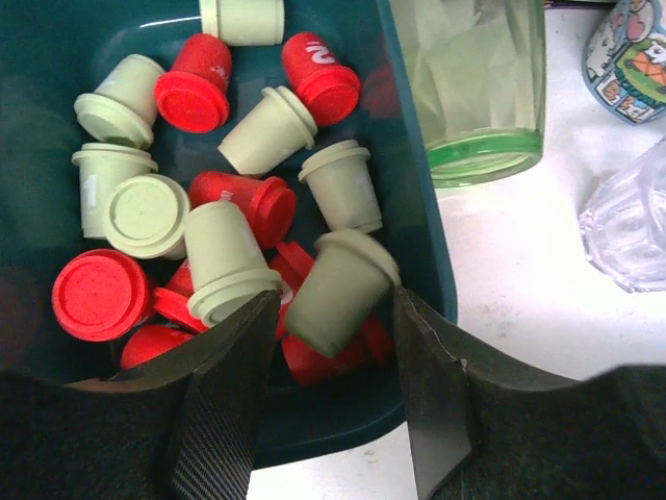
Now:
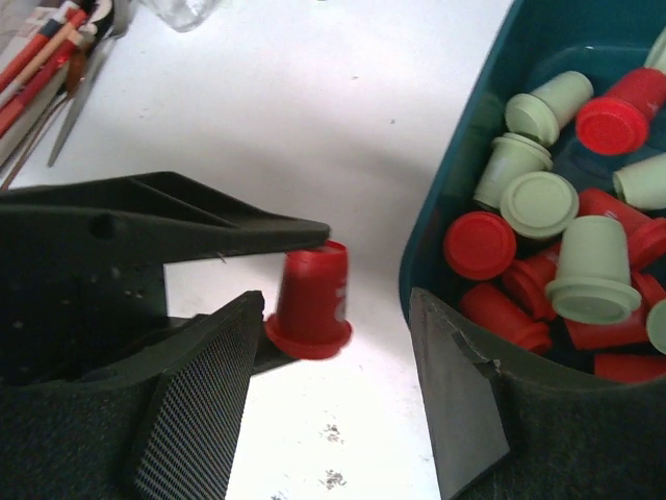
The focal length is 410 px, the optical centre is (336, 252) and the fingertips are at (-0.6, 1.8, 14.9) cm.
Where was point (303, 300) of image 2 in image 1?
out of view
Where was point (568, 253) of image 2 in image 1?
[196, 258]
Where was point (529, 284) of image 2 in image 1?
[177, 311]
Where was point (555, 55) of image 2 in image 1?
[110, 42]
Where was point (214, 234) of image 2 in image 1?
out of view
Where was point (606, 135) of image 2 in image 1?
[190, 113]
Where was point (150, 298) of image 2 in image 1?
out of view
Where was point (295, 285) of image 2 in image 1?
out of view
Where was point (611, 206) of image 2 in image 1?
[224, 185]
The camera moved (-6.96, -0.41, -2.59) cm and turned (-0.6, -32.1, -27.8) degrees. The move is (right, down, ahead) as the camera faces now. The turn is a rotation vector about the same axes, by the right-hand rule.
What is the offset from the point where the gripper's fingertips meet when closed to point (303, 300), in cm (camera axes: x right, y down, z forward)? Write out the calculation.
Same point in image 1: out of view, so can't triangulate
Depth by eye ~ 16.3 cm
Right of the camera = (x - centre x) * depth / focal length = (303 - 336) * 16.3 / 410 = -1.3 cm
Down from the camera = (y - centre y) * depth / focal length = (300 - 252) * 16.3 / 410 = 1.9 cm
From the fingertips = (right, down, depth) - fingertips = (-1.3, 1.9, 16.3) - (-0.6, 1.8, 14.9) = (-0.7, 0.1, 1.4) cm
Would the fingertips close on that exact spot? maybe
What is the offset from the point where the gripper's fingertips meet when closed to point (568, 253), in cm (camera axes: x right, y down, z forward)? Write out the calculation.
Same point in image 1: (196, 258)
Lens distortion: small
With the camera's turn undone = (196, 258) rotated by (0.6, 32.1, 27.8) degrees = (438, 245)
Parallax in x = 438 - 568 = -130 px
Pixels from centre = 438 - 336 = 102 px
Depth = (focal length * move right - pixels from centre * move ahead) / parallax = (410 * (-6.96) - 102 * (-2.59)) / (-130) = (-2853.6 - (-264.18)) / (-130) = -2589.42 / (-130) = 19.9 cm
Right of the camera = (x - centre x) * depth / focal length = (568 - 336) * 19.9 / 410 = 11.3 cm
Down from the camera = (y - centre y) * depth / focal length = (253 - 252) * 19.9 / 410 = 0.0 cm
From the fingertips = (right, down, depth) - fingertips = (11.3, 0.0, 19.9) - (-0.6, 1.8, 14.9) = (11.9, -1.8, 5.0) cm
Would the fingertips close on that exact spot? no
